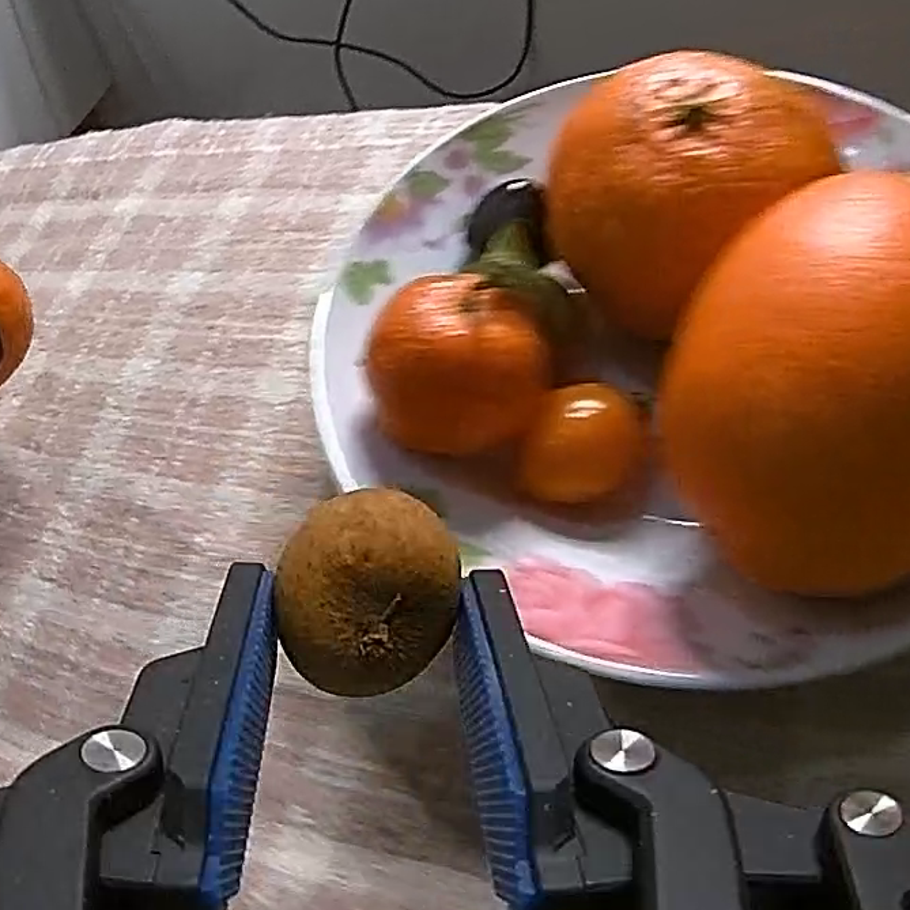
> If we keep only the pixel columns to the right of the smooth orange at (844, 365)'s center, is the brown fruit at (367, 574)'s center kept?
no
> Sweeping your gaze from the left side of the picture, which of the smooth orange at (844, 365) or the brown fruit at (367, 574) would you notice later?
the smooth orange
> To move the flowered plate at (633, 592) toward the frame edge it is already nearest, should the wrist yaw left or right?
left
